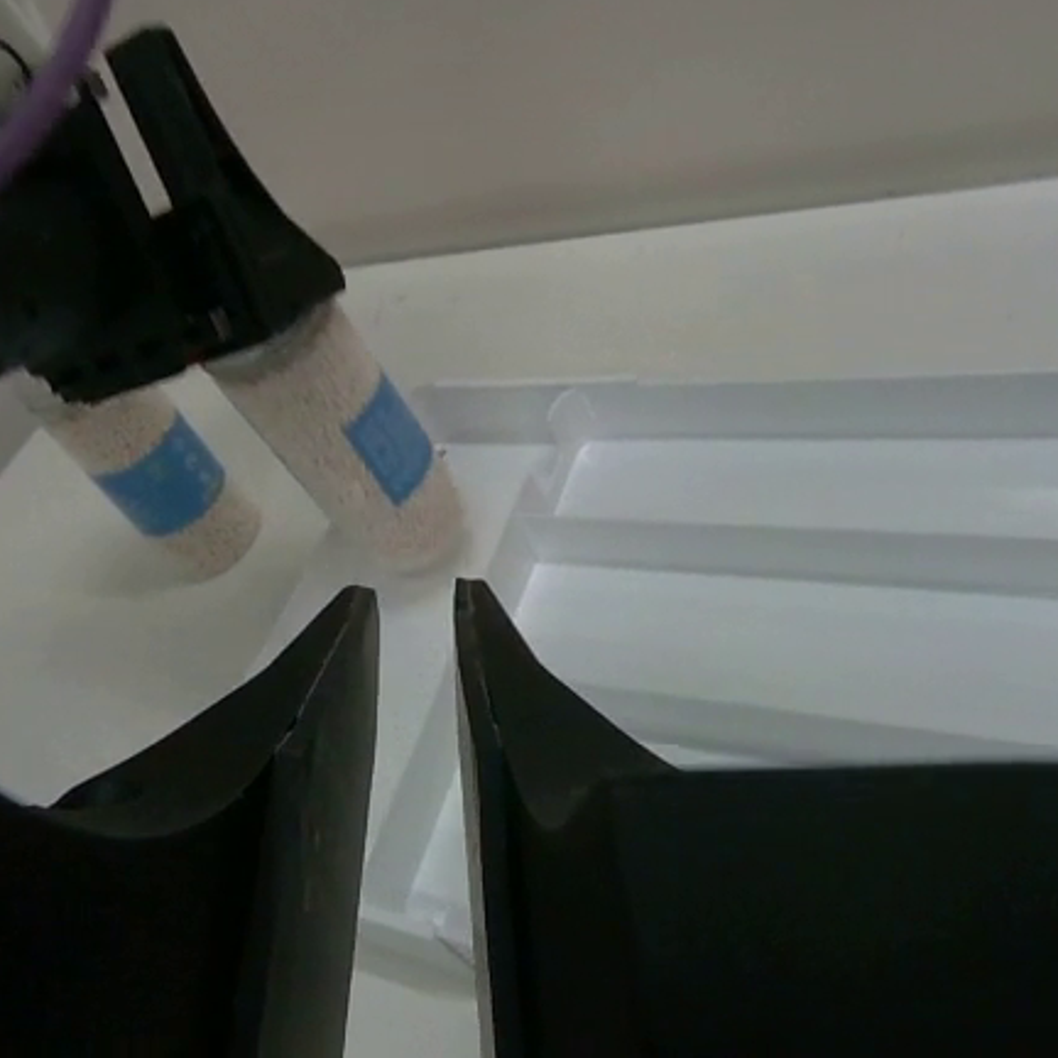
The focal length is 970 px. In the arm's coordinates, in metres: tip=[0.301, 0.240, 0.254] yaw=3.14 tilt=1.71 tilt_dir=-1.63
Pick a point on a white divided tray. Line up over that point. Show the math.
White divided tray: at (958, 566)
Where the gripper would land: below the picture
Offset right in the picture ≈ 0.123 m
Offset up in the picture ≈ 0.151 m
Picture right, in the arm's axes = (cos(yaw), sin(yaw)) = (cos(3.14), sin(3.14)) = (-1.000, 0.002)
Picture up, in the arm's axes = (-sin(yaw), cos(yaw)) = (-0.002, -1.000)
Move = offset right × picture right + offset up × picture up = 0.123 × (-1.000, 0.002) + 0.151 × (-0.002, -1.000) = (-0.123, -0.151) m
New position = tip + move = (0.301, 0.240) + (-0.123, -0.151) = (0.178, 0.089) m
Length of the move = √((-0.123)² + (-0.151)²) = 0.195 m
Lined up already (within 0.02 m)? 0.195 ≥ 0.02, so no
